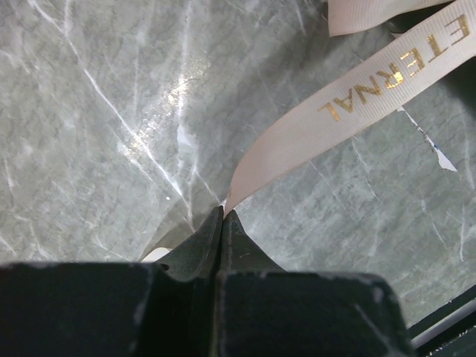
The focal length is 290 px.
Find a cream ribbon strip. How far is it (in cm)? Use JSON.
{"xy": [440, 44], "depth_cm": 11.3}
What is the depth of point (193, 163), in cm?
20.5
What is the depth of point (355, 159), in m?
0.204
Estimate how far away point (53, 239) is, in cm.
22.7
